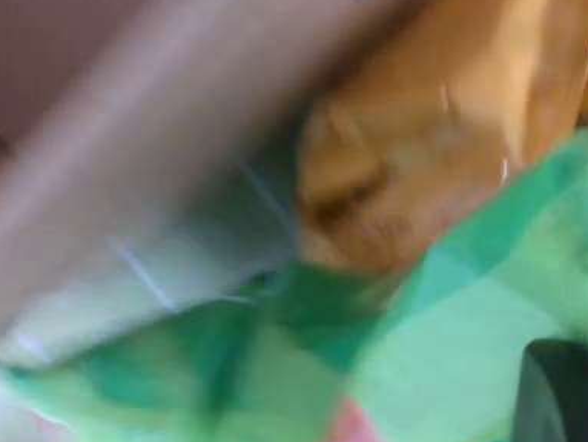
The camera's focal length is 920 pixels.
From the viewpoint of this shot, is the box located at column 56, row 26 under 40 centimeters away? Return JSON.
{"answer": true}

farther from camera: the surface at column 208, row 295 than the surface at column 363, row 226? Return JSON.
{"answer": true}

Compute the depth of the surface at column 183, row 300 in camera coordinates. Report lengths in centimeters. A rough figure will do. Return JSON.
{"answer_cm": 31}

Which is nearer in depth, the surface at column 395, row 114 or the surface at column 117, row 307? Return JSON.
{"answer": "surface at column 395, row 114"}

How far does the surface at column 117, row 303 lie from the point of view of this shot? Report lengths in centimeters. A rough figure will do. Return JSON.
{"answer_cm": 32}

